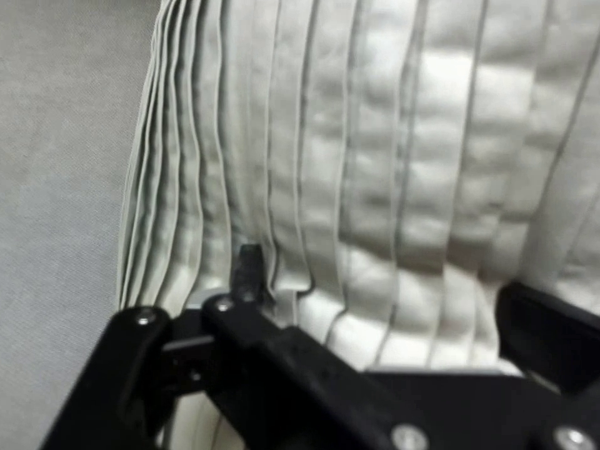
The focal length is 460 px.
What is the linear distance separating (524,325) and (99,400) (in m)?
0.122

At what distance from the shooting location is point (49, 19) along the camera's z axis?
33.3cm

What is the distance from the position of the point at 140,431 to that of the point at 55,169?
1.017 feet

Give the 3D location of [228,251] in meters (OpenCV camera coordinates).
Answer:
(-0.028, 0.010, 0.177)

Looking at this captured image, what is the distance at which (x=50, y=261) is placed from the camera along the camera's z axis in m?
0.348

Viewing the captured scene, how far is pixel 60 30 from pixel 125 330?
316mm

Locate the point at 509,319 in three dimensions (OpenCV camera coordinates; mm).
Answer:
(68, 31, 152)

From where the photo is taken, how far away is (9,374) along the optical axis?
1.175 feet

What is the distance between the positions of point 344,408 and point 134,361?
1.78 inches

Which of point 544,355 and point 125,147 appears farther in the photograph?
point 125,147

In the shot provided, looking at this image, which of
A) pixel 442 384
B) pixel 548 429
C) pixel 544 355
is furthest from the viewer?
pixel 544 355

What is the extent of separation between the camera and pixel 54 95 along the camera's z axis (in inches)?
13.31

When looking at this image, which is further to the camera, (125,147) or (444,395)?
(125,147)

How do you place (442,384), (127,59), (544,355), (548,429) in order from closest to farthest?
(548,429) → (442,384) → (544,355) → (127,59)

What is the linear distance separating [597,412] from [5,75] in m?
0.406

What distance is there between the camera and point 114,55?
33.1 cm

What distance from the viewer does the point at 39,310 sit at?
35.1 cm

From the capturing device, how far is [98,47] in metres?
0.331

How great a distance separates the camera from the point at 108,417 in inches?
3.09

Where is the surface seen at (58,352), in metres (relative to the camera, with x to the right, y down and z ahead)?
(-0.189, 0.100, 0.352)

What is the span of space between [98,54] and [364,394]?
0.336 metres

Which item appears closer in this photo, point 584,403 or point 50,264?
point 584,403

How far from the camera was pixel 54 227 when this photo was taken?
34.6cm
